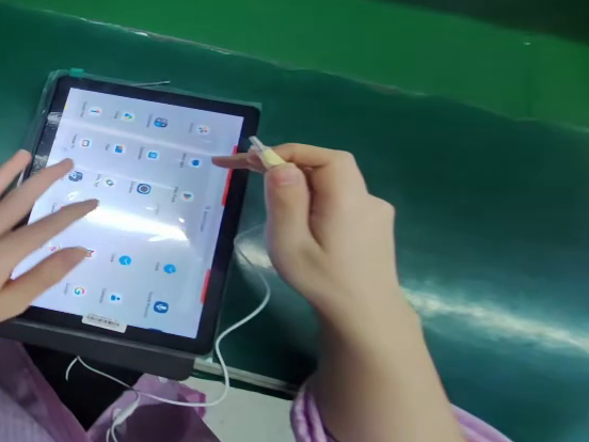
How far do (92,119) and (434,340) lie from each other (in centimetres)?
36.5

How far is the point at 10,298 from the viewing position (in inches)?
6.04

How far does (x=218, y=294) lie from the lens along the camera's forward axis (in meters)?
0.291

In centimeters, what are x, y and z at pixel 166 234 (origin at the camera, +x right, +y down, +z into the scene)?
(-6.4, 1.9, 27.1)

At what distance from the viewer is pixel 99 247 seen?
240mm

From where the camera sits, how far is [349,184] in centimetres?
24.4

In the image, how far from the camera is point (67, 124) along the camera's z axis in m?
0.225

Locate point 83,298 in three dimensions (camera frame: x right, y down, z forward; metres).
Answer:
(-0.111, 0.081, 0.233)

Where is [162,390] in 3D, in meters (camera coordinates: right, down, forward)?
(-0.099, 0.231, 0.393)

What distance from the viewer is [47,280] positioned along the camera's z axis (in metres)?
0.162

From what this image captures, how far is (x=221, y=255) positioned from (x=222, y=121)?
13.4 cm

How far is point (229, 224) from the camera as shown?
11.83 inches

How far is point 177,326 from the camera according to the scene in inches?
10.76

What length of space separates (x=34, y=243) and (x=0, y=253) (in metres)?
0.020

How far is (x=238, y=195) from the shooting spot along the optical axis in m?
0.303
